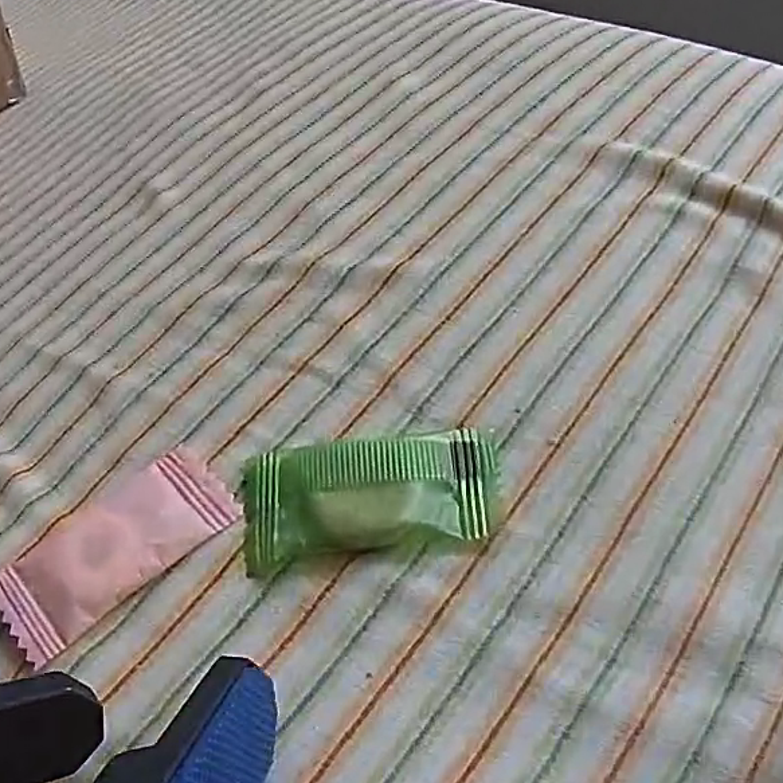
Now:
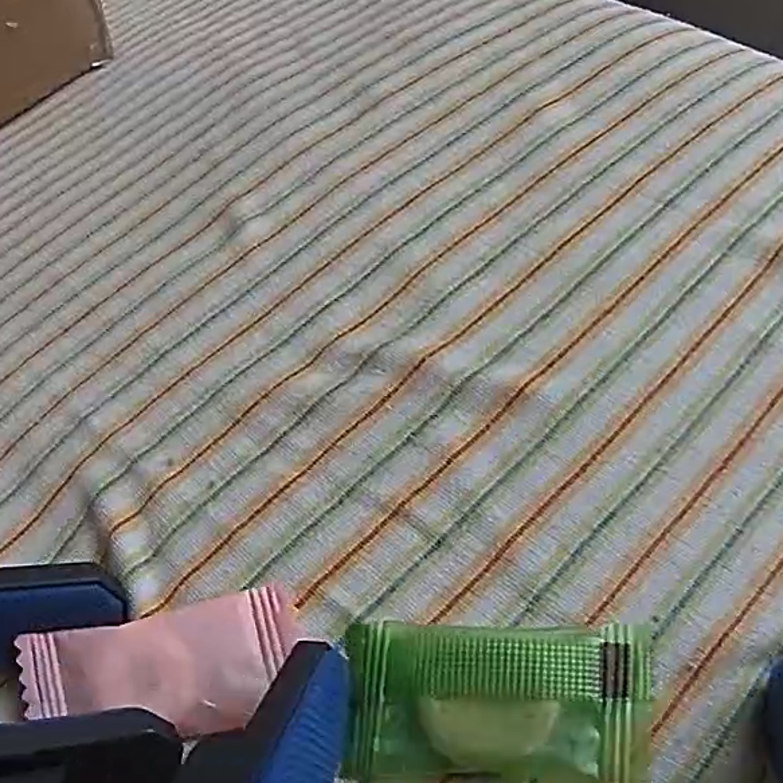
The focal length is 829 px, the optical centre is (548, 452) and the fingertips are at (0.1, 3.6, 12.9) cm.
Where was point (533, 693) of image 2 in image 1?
[400, 478]
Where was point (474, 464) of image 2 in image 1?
[362, 326]
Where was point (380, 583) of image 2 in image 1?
[293, 418]
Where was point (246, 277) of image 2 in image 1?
[166, 229]
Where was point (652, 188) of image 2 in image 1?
[490, 123]
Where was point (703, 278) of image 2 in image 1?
[535, 179]
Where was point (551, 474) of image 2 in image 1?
[423, 324]
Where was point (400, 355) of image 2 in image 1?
[296, 261]
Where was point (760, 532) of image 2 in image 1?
[597, 342]
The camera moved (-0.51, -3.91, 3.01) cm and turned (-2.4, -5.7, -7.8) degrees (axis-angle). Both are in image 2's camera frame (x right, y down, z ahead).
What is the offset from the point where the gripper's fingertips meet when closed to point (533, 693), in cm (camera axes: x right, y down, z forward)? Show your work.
In image 1: (400, 478)
Lens distortion: small
With the camera's turn undone = (400, 478) rotated by (2.4, 5.7, 7.8) degrees = (484, 429)
Parallax in y = 429 - 693 = -264 px
Pixels from centre = 429 - 452 = -23 px
Depth = (focal length * move down - pixels from centre * move ahead) / parallax = (829 * (-3.91) - (-23) * 3.01) / (-264) = (-3241.39 - (-69.23)) / (-264) = -3172.16 / (-264) = 12.0 cm
Right of the camera = (x - centre x) * depth / focal length = (533 - 548) * 12.0 / 829 = -0.2 cm
Down from the camera = (y - centre y) * depth / focal length = (693 - 452) * 12.0 / 829 = 3.5 cm
From the fingertips = (right, down, depth) - fingertips = (-0.2, 3.5, 12.0) - (0.1, 3.6, 12.9) = (-0.3, -0.1, -0.9) cm
Is that point where the fingertips would close? yes
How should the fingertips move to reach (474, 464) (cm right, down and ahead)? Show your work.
In image 1: (362, 326)
Lens distortion: small
With the camera's turn undone = (362, 326) rotated by (2.4, 5.7, 7.8) degrees = (467, 274)
Parallax in y = 274 - 464 = -190 px
Pixels from centre = 274 - 452 = -178 px
Depth = (focal length * move down - pixels from centre * move ahead) / parallax = (829 * (-3.91) - (-178) * 3.01) / (-190) = (-3241.39 - (-535.78)) / (-190) = -2705.61 / (-190) = 14.2 cm
Right of the camera = (x - centre x) * depth / focal length = (474 - 548) * 14.2 / 829 = -1.3 cm
Down from the camera = (y - centre y) * depth / focal length = (464 - 452) * 14.2 / 829 = 0.2 cm
From the fingertips = (right, down, depth) - fingertips = (-1.3, 0.2, 14.2) - (0.1, 3.6, 12.9) = (-1.4, -3.4, 1.3) cm
Is that point where the fingertips would close? no
